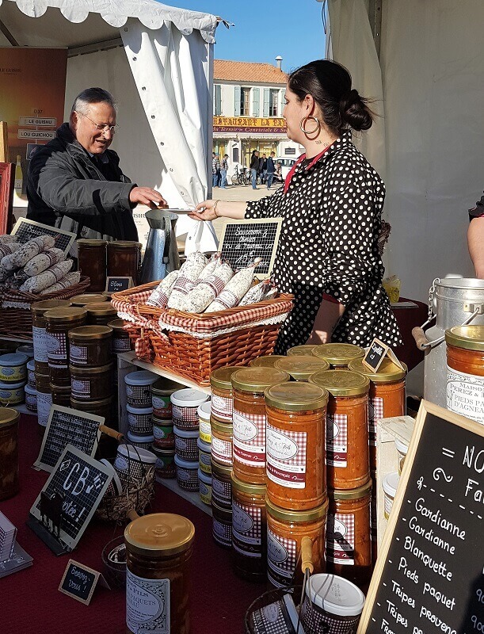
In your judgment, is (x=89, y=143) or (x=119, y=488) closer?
(x=119, y=488)

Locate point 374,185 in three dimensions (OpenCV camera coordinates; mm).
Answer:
(431, -427, 1951)

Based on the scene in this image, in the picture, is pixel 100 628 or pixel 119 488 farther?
pixel 119 488

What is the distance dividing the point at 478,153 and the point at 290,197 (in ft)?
6.10

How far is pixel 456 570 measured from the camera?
83 cm

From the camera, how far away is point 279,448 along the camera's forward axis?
3.65 ft

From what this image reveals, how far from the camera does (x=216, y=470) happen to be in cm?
143

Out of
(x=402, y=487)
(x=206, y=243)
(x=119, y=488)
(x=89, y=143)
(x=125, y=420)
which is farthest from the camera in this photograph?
(x=206, y=243)

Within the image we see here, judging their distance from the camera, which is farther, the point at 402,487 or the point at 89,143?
the point at 89,143

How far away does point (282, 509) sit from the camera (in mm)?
1131

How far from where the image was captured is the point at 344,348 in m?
1.52

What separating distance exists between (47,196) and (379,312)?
77.3 inches

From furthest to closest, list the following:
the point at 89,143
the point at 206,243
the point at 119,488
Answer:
the point at 206,243, the point at 89,143, the point at 119,488

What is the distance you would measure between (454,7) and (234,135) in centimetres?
4247

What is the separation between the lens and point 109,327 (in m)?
1.92

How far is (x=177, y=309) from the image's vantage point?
165 centimetres

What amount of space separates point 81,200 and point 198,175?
2.41 meters

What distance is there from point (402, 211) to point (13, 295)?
274 centimetres

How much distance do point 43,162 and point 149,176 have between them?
8.68 feet

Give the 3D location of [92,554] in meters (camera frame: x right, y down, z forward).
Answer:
(-0.35, 0.55, 1.40)

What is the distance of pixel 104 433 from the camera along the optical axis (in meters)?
1.75

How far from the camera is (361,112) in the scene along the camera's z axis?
2141 mm

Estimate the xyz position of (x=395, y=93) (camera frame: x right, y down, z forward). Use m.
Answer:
(1.04, -1.51, 4.05)
